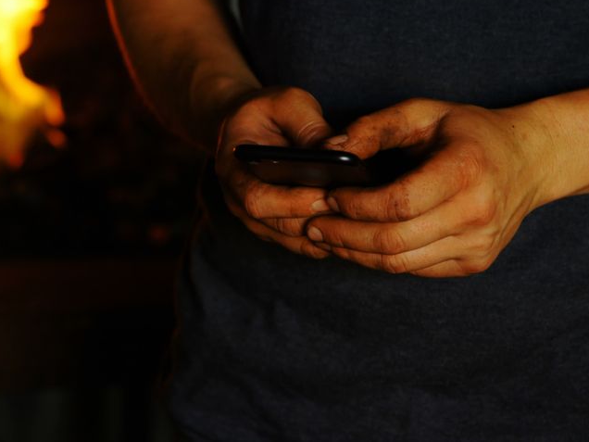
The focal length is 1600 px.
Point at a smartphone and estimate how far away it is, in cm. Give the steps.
Location: (304, 166)
Opposite edges: (235, 157), (370, 174)
Span in the image = √((370 − 235)² + (174 − 157)²) = 136 px
True span ≈ 10.5 cm
Distance = focal length × true span ÷ span in the image = 1600 × 10.5 ÷ 136 = 123.5 cm
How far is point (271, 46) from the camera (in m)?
1.529
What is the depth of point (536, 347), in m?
1.407
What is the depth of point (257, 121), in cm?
133.7
